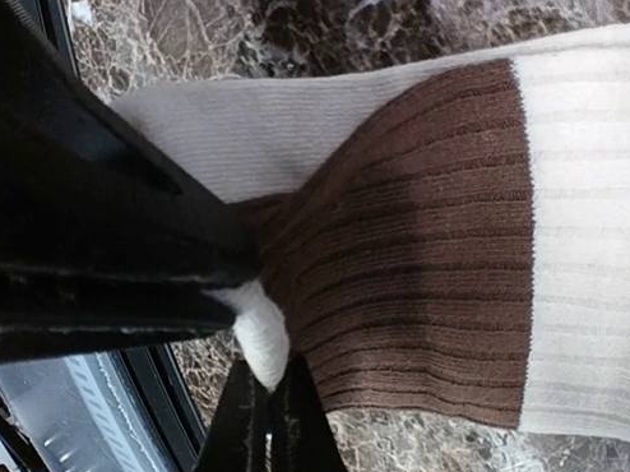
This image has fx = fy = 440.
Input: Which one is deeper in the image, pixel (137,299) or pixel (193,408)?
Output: Pixel (193,408) is more distant.
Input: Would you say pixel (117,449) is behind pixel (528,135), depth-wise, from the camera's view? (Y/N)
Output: Y
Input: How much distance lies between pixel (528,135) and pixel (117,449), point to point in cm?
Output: 29.4 centimetres
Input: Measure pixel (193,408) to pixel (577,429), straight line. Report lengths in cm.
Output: It comes to 14.9 centimetres.
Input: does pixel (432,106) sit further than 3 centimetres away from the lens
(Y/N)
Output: Y
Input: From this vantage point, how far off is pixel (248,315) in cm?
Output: Approximately 6.9 centimetres.
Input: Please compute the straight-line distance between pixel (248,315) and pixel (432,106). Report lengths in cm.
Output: Close to 5.1 centimetres.
